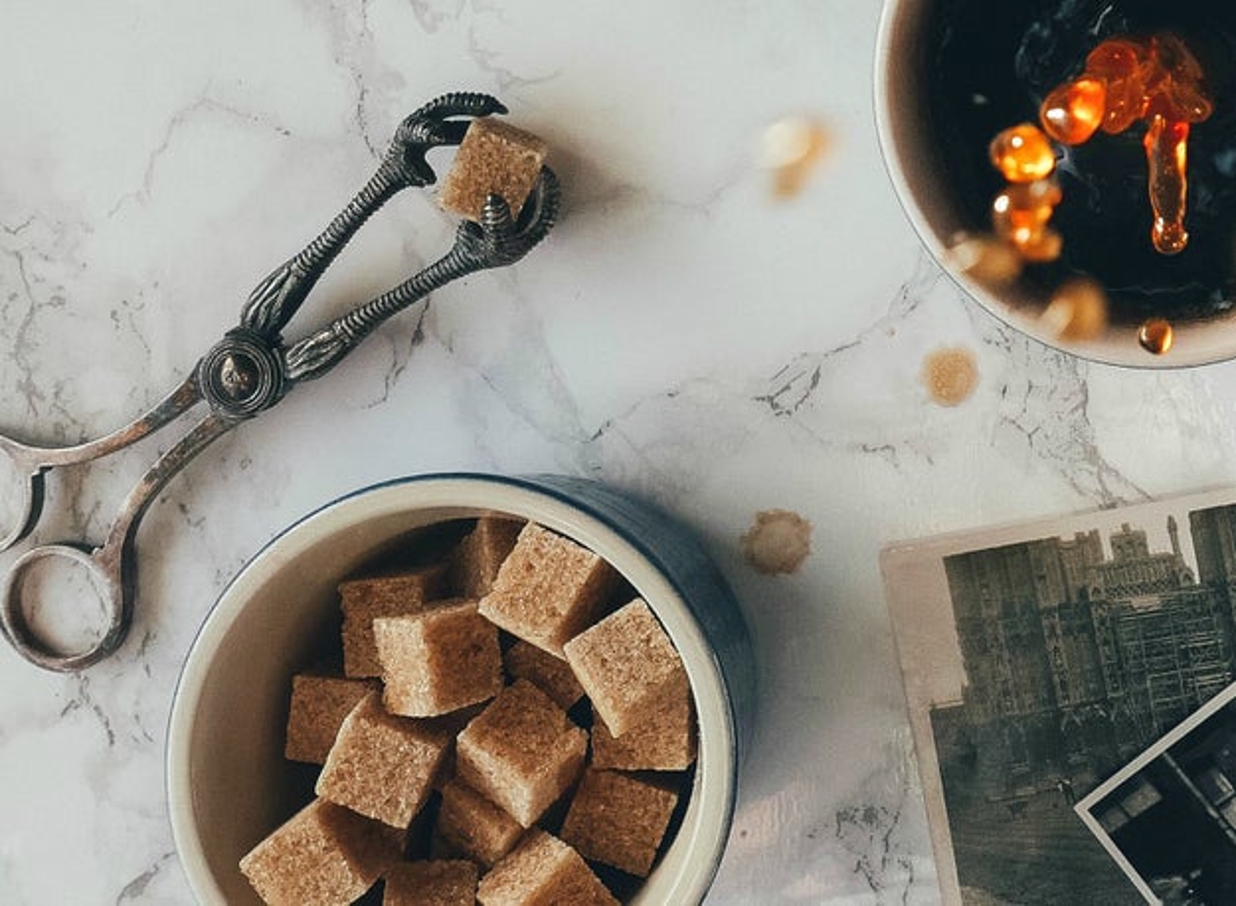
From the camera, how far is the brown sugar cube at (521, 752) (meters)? About 0.301 meters.
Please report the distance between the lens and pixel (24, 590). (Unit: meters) Looks like 0.345 meters.
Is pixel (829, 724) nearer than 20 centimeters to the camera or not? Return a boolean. False
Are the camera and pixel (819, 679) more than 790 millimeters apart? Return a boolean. False
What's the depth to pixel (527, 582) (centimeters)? Its depth is about 29.9 centimeters.
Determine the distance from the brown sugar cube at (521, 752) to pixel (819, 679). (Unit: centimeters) About 5.3 centimeters.
